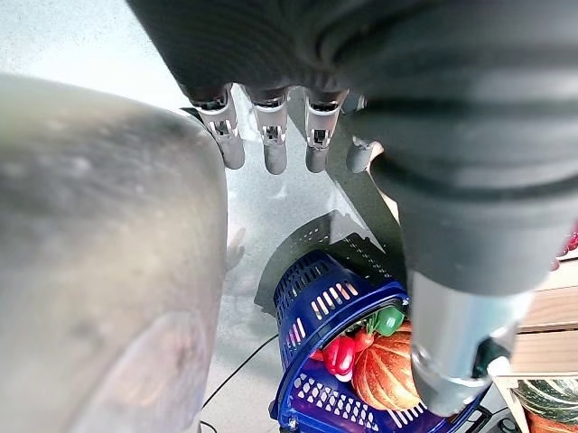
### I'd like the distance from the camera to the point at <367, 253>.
81 centimeters

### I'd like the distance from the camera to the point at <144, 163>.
10 centimeters

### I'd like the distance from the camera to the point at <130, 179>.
9 centimeters

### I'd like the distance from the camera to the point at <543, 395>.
47 centimeters

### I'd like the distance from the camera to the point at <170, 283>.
8 centimeters

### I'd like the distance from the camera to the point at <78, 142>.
10 centimeters

